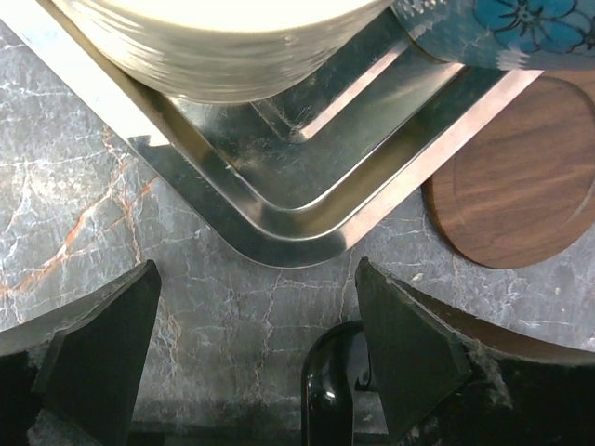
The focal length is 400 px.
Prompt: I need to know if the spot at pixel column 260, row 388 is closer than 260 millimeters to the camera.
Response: Yes.

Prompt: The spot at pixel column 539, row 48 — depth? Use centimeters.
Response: 9.8 centimeters.

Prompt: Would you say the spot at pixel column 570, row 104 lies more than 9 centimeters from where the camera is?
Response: Yes.

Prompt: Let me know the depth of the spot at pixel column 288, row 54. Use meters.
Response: 0.080 meters.

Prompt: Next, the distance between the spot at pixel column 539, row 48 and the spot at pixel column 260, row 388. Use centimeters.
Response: 15.6 centimeters.

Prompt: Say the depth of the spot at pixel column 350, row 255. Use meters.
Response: 0.172 meters.

